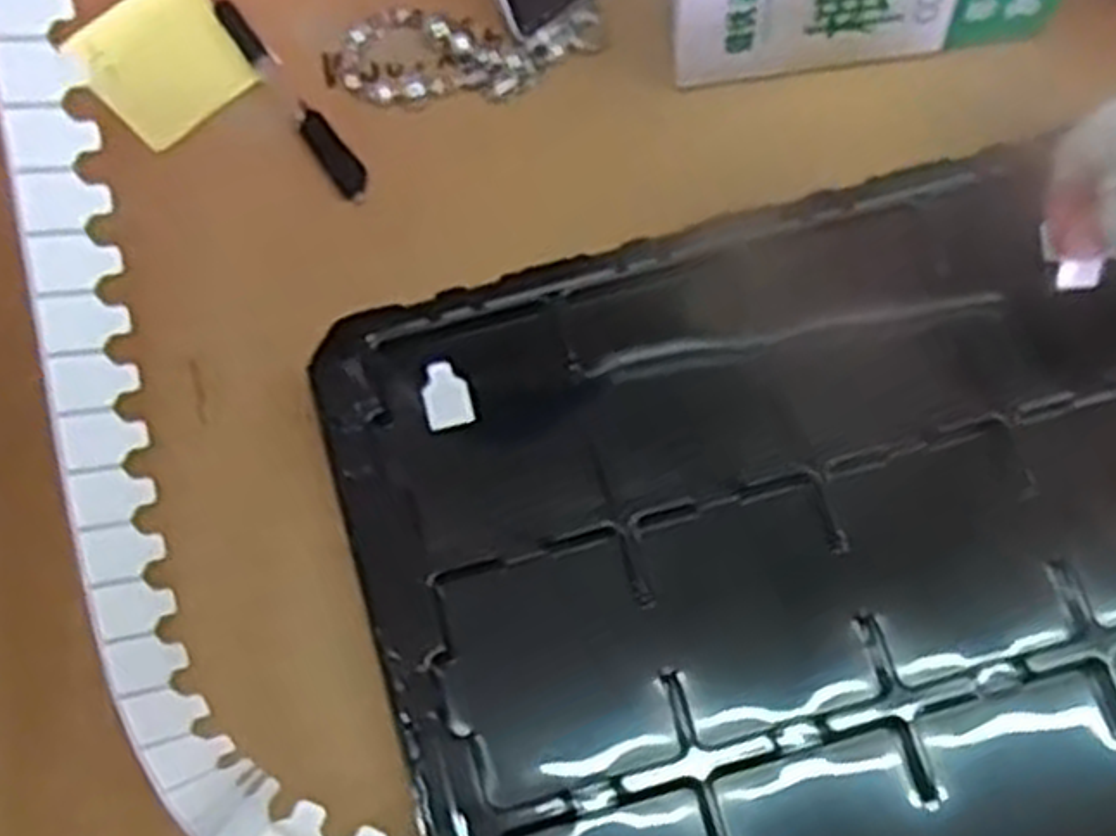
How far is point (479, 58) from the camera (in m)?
0.593
